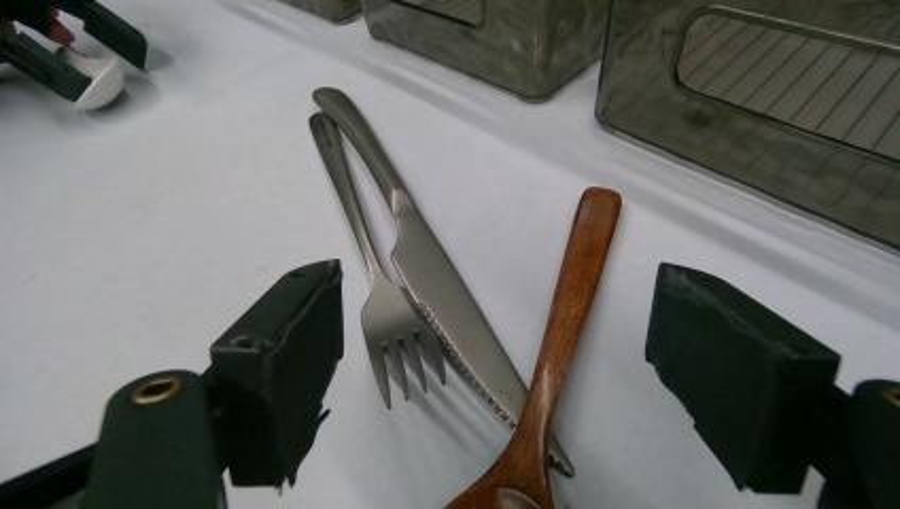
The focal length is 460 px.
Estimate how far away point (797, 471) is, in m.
0.07
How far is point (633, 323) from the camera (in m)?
0.15
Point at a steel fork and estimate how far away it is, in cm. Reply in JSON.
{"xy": [397, 331], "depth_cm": 16.2}
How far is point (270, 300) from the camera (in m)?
0.08
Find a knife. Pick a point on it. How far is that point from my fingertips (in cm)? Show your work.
Where the fingertips would meet: pixel (485, 290), depth ≈ 11.2 cm
Knife: pixel (476, 355), depth ≈ 15.0 cm
Ahead = object depth − fingertip depth = 15.0 − 11.2 = 3.8 cm
Right of the fingertips ≈ 0.0 cm
Down from the fingertips ≈ 2.4 cm
Distance = √(ahead² + right² + down²) = √(3.8² + 0.0² + 2.4²) = 4.5 cm
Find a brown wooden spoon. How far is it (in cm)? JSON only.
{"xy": [510, 486], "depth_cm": 11.8}
